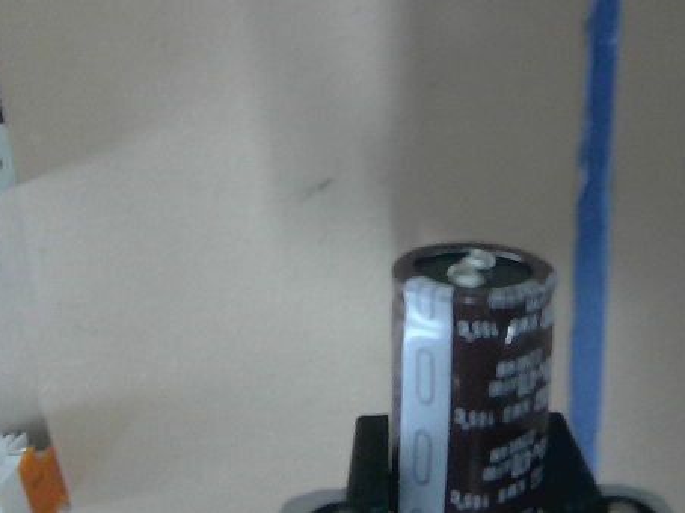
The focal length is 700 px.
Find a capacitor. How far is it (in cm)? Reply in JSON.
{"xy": [471, 302], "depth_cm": 12.0}
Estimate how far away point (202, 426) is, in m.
0.244
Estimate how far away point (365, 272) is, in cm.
22.4
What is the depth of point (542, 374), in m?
0.130
